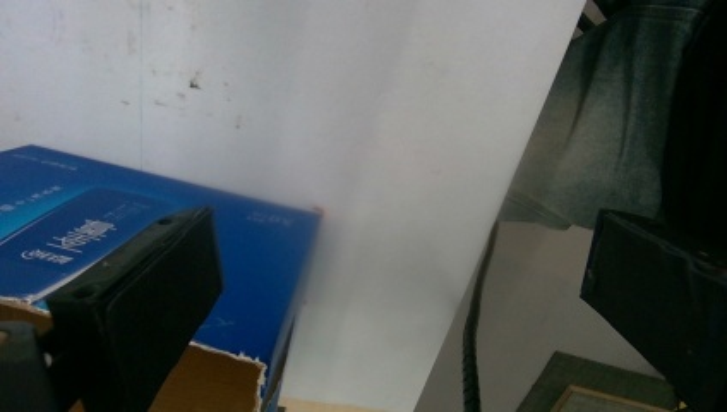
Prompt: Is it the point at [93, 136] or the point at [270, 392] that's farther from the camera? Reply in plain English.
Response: The farther one is the point at [93, 136].

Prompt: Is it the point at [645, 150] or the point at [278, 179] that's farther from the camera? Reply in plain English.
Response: The farther one is the point at [645, 150].

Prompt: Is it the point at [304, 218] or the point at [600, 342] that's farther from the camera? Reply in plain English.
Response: The farther one is the point at [600, 342].

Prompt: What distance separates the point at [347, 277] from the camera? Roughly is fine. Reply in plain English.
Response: 34 cm from the camera.

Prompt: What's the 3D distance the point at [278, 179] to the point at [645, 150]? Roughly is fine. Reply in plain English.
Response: I get 36 cm.

